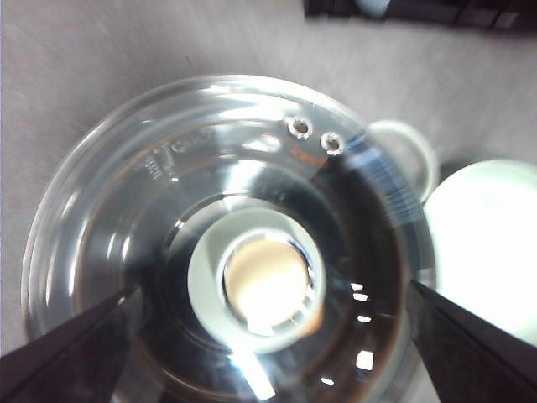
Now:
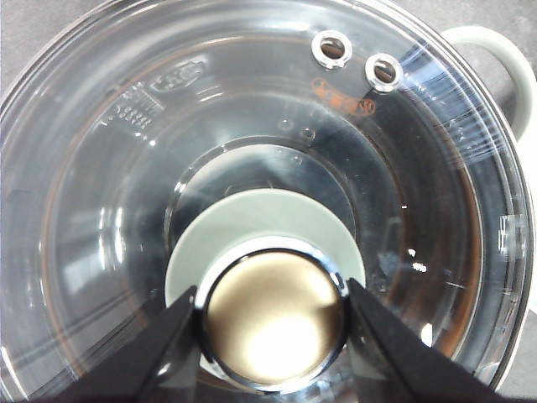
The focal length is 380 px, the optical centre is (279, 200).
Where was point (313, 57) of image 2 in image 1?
[288, 131]
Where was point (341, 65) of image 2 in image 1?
[306, 137]
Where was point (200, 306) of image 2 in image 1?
[223, 266]
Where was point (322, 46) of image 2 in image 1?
[294, 125]
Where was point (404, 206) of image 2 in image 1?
[350, 248]
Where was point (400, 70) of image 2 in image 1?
[343, 144]
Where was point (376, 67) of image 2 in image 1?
[327, 140]
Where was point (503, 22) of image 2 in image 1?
[420, 122]
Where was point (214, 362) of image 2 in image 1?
[229, 304]
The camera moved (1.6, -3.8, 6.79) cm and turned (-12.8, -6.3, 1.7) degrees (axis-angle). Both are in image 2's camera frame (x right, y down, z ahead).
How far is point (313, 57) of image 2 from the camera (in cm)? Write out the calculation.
Match in image 1: (288, 131)
Lens distortion: small
With the camera's turn undone = (288, 131) rotated by (12.8, 6.3, -1.7) degrees = (329, 36)
Shift in y = 36 - 57 = -21 px
Pixels from centre = 36 - 200 = -164 px
Depth = (focal length * move down - pixels from centre * move ahead) / shift = (380 * (-3.8) - (-164) * 6.79) / (-21) = (-1444 - (-1113.56)) / (-21) = -330.44 / (-21) = 15.7 cm
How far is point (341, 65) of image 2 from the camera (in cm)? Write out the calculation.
Match in image 1: (306, 137)
Lens distortion: small
With the camera's turn undone = (306, 137) rotated by (12.8, 6.3, -1.7) degrees = (349, 42)
Shift in y = 42 - 65 = -23 px
Pixels from centre = 42 - 200 = -158 px
Depth = (focal length * move down - pixels from centre * move ahead) / shift = (380 * (-3.8) - (-158) * 6.79) / (-23) = (-1444 - (-1072.82)) / (-23) = -371.18 / (-23) = 16.1 cm
